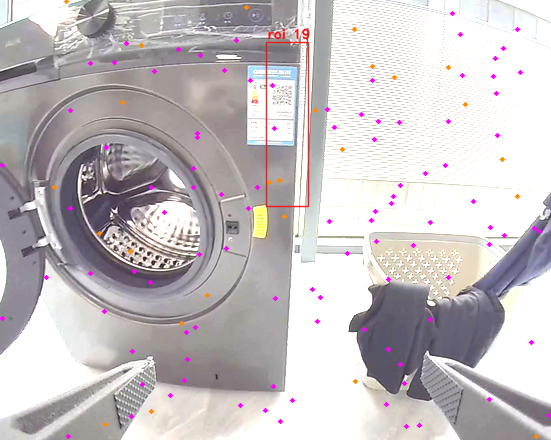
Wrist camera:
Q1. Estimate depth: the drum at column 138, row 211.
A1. 75.9 centimeters

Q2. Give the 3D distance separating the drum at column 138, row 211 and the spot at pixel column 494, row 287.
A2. 88.9 centimeters

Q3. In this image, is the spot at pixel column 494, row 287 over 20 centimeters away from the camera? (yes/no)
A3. Yes

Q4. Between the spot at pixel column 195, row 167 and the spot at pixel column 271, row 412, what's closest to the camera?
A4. The spot at pixel column 195, row 167

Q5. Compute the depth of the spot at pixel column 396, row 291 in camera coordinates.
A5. 49.6 centimeters

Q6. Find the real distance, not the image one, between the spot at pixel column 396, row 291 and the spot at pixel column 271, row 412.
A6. 42.0 centimeters

